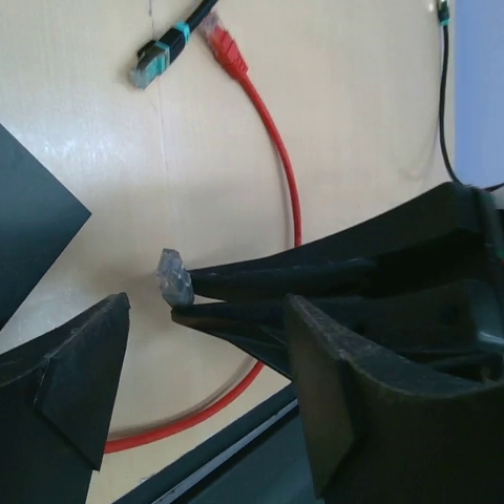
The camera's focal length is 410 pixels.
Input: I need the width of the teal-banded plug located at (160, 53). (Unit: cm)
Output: That'd be about 1.5cm.
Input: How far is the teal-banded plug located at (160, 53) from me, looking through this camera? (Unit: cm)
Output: It's roughly 21.0cm from the lens.
